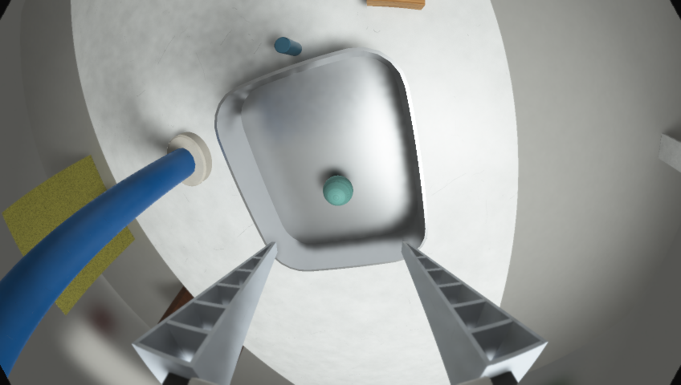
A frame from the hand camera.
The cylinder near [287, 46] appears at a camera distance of 21 cm.
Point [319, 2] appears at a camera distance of 22 cm.
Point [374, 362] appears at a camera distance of 60 cm.
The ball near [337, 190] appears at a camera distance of 29 cm.
